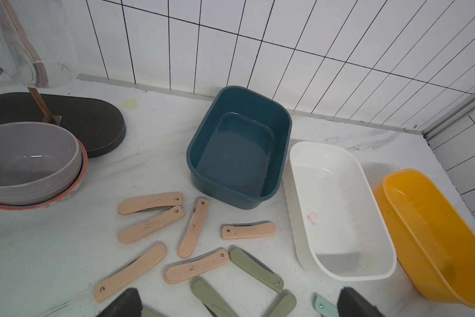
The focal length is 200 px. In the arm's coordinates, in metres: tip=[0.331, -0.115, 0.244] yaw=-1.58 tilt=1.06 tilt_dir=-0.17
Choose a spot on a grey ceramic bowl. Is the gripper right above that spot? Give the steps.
Grey ceramic bowl: at (15, 162)
Going straight down, the gripper lands at: (188, 312)
Gap right in the picture: about -0.253 m
Gap up in the picture: about 0.161 m
Picture right, in the arm's axes = (cos(yaw), sin(yaw)) = (cos(-1.58), sin(-1.58)) = (-0.009, -1.000)
Picture up, in the arm's axes = (-sin(yaw), cos(yaw)) = (1.000, -0.009)
Move = gap right * picture right + gap up * picture up = -0.253 * (-0.009, -1.000) + 0.161 * (1.000, -0.009) = (0.163, 0.252) m
Goal = tip + move = (0.331, -0.115) + (0.163, 0.252) = (0.494, 0.137) m
Length of the move = sqrt(0.163^2 + 0.252^2) = 0.300 m
Lined up (within 0.02 m)? 0.300 >= 0.02, so no
